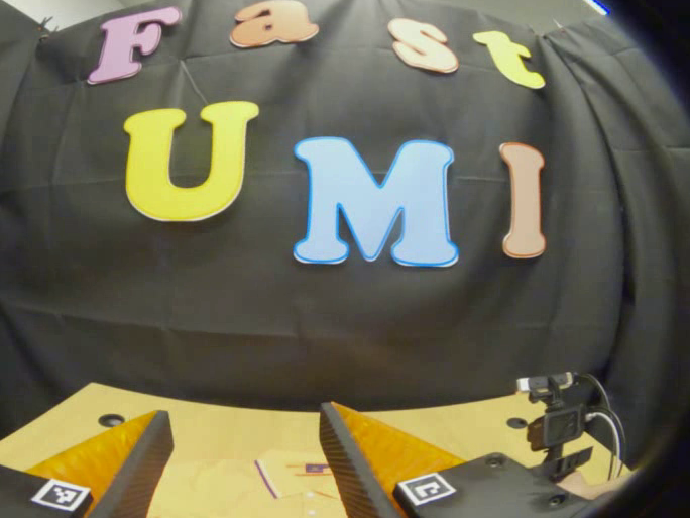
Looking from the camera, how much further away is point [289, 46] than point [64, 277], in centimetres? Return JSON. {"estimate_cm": 18.3}
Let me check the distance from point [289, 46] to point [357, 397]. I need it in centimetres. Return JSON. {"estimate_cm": 116.2}
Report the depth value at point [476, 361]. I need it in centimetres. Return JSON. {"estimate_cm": 75.7}
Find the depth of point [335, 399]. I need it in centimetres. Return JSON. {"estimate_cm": 73.1}
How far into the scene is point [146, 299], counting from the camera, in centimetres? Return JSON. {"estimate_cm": 67.6}
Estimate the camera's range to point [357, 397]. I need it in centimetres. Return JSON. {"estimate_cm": 73.8}
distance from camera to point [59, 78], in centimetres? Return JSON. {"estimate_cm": 66.4}
